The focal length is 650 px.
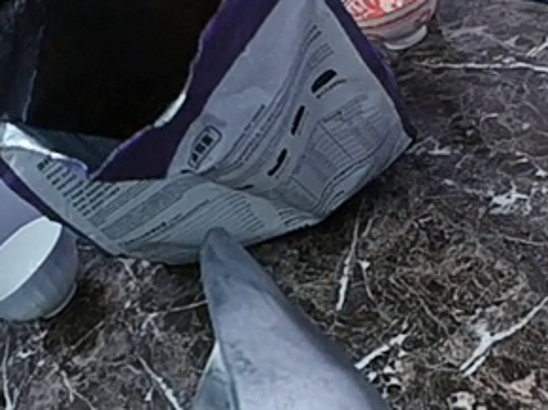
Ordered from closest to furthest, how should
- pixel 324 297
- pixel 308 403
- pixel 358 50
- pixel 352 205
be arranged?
pixel 308 403
pixel 358 50
pixel 324 297
pixel 352 205

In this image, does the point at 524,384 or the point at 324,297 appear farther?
the point at 324,297

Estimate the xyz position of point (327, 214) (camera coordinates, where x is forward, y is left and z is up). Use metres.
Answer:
(0.482, -0.040, -0.007)

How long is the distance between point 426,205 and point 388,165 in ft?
0.221

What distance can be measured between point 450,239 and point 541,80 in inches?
7.41

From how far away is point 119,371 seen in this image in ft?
1.659

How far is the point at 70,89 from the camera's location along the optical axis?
0.335 meters

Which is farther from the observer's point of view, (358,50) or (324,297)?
(324,297)

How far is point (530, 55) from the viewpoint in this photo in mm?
558

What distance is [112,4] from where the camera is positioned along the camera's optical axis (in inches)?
12.67

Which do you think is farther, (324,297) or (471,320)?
(324,297)

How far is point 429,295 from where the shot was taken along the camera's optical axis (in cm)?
41.1

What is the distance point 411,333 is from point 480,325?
1.80 inches

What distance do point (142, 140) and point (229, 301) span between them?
0.620 ft

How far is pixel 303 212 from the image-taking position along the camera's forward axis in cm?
46.3

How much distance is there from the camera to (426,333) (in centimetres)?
38.9

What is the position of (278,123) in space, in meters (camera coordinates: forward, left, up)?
(0.355, -0.003, 0.045)

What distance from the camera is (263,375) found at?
0.102 metres

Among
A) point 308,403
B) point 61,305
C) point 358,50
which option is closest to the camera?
point 308,403

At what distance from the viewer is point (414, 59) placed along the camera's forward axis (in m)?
0.649

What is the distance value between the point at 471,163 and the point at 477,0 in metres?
0.287

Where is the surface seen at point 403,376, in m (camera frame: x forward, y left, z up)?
(0.372, -0.078, -0.101)

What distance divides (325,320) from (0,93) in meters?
0.257
